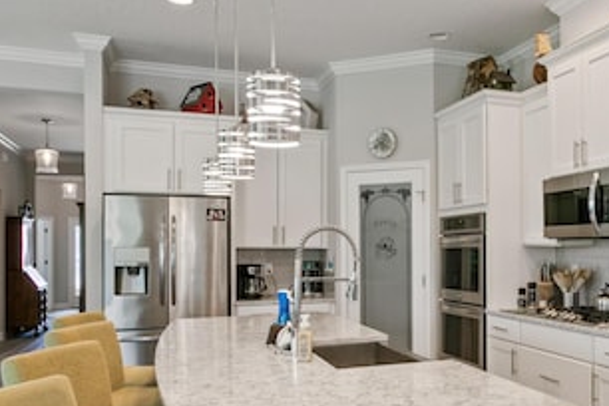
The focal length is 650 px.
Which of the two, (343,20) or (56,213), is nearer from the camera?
(343,20)

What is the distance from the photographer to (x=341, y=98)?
5804 mm

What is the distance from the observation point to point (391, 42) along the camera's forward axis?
523 cm

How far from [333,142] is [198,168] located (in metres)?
1.18

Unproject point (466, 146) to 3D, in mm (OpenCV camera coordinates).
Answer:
(1255, -439, 4872)

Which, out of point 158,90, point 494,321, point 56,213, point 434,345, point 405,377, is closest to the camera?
point 405,377

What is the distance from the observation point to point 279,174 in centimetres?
594

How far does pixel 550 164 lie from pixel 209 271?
2.85 meters

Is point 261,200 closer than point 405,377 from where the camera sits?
No

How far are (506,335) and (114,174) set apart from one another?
3.31 meters

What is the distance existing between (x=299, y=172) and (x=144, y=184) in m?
1.30

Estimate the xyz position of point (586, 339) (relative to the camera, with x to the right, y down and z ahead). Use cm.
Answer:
(153, 74, 326)

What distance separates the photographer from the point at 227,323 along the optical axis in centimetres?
404

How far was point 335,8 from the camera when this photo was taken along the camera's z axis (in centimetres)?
460

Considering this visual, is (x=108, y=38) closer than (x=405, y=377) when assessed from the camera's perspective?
No

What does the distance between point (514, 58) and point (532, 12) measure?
0.83 metres

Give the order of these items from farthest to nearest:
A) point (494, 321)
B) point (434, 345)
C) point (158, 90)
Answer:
point (158, 90)
point (434, 345)
point (494, 321)

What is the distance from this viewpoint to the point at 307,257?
20.3ft

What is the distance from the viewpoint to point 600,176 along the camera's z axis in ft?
11.6

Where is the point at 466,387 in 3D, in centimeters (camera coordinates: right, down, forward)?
(50, 57, 192)

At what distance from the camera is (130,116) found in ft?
18.4

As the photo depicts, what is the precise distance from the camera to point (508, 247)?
4.57m

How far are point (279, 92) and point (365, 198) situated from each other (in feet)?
10.8
